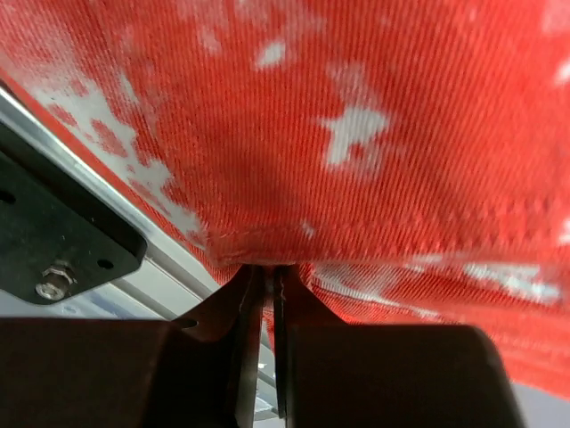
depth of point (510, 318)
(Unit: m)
0.143 metres
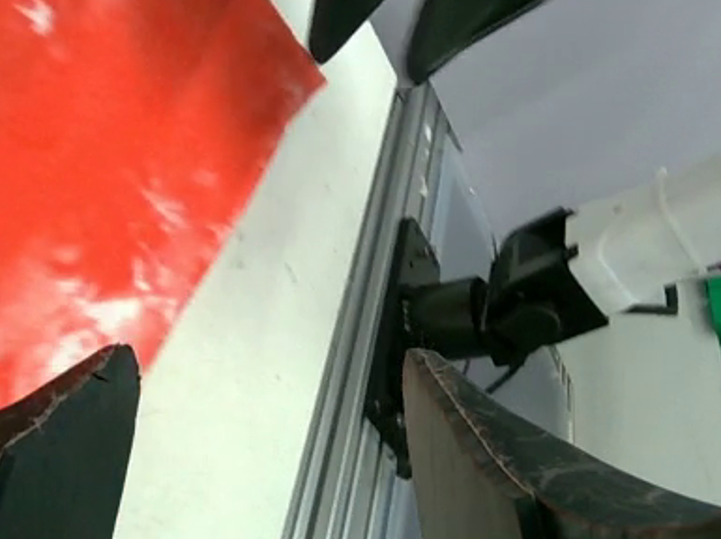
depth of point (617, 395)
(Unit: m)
2.965 metres
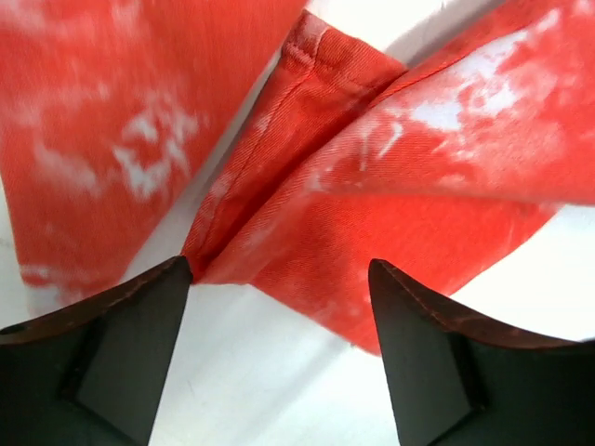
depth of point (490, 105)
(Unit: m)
0.163 metres
